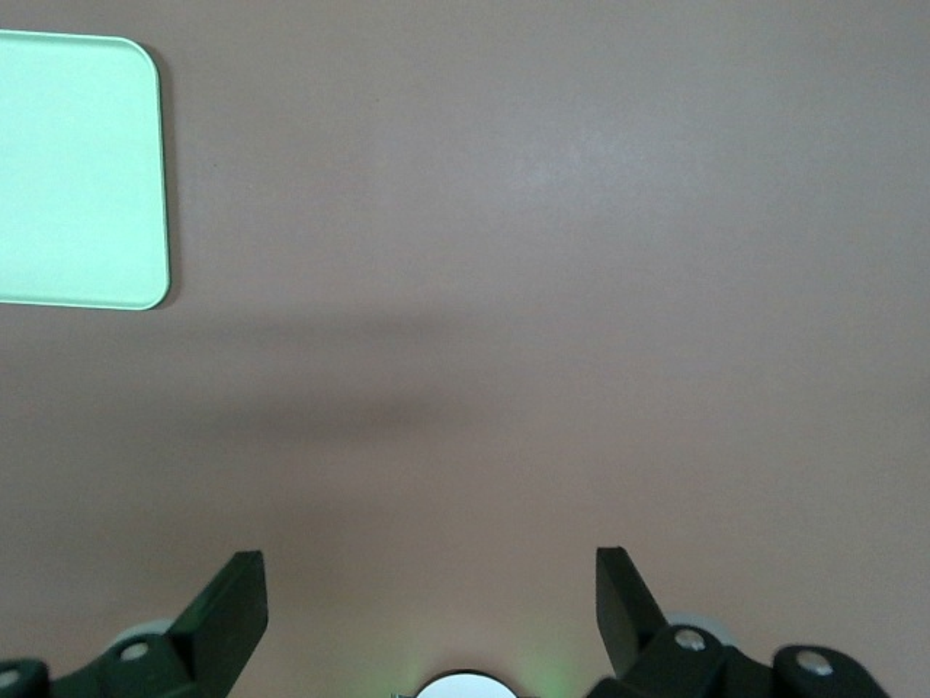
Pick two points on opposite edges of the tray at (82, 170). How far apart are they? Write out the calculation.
Real size ≈ 26.7 cm
Edge pixels: (84, 37), (84, 306)
Apparent size = 306 - 37 = 269 px
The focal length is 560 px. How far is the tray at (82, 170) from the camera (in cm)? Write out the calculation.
Distance from the camera = focal length * real size / apparent size = 560 * 26.7 / 269 = 55.6 cm
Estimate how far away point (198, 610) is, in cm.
11.8
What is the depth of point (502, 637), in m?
0.684
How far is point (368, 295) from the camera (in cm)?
59.4
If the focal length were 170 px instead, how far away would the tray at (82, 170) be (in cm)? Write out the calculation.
Distance from the camera = focal length * real size / apparent size = 170 * 26.7 / 269 = 16.9 cm
